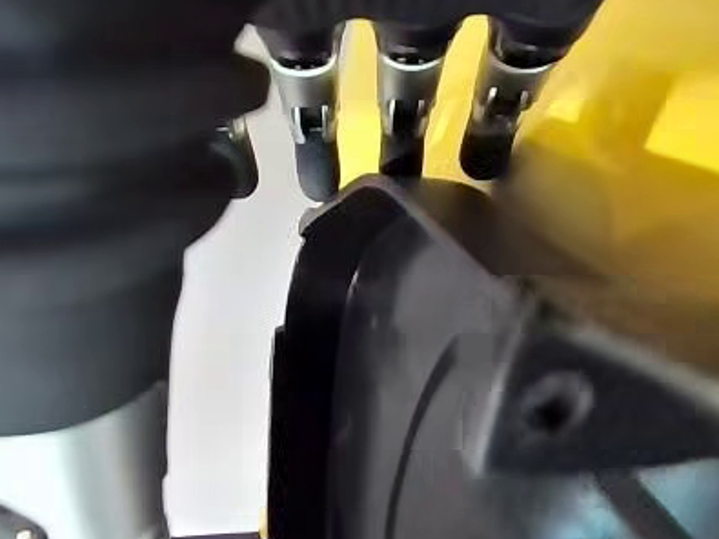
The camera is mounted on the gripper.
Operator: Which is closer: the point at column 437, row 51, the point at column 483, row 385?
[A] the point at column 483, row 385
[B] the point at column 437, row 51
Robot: [A]
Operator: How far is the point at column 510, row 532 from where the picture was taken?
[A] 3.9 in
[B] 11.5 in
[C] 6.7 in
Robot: [C]
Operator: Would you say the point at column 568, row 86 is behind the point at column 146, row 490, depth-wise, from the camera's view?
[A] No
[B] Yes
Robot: [B]
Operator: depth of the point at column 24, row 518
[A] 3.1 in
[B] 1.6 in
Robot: [A]
